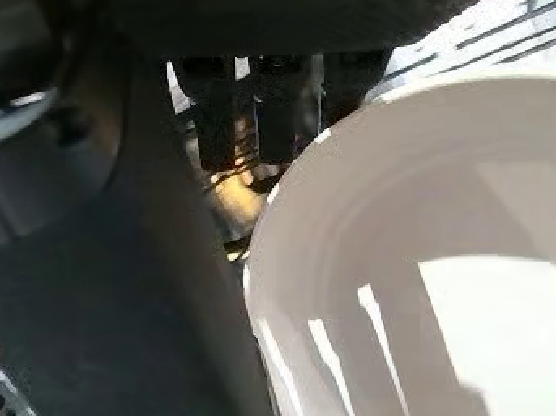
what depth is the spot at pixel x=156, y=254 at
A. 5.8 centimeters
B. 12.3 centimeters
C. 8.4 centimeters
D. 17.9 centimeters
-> A
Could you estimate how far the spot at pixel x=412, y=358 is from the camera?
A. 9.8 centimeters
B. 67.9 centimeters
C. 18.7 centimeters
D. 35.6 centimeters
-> C
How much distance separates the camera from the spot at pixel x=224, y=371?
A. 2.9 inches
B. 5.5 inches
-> A
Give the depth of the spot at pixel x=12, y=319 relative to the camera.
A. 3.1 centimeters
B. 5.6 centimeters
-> B
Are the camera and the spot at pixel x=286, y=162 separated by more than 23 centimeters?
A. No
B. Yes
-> A
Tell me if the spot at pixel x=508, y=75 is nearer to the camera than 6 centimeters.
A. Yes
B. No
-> B
